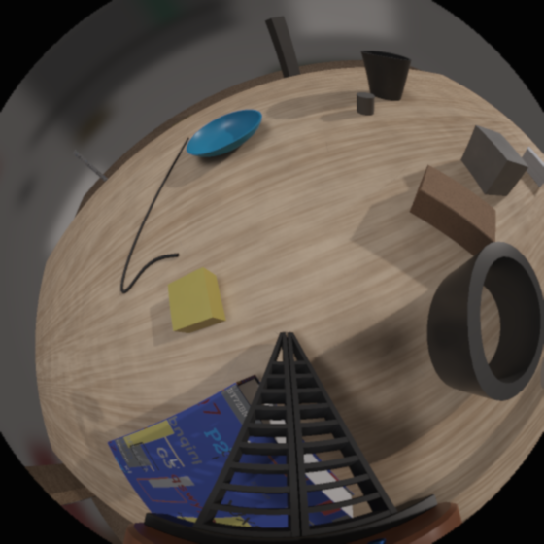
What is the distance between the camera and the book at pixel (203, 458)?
8.0 cm
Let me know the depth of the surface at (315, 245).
14.6 cm
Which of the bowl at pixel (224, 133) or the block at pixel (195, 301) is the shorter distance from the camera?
the block
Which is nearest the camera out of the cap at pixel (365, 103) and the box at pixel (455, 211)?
the box
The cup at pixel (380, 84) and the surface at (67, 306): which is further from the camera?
the surface at (67, 306)
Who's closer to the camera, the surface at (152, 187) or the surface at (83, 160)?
the surface at (152, 187)
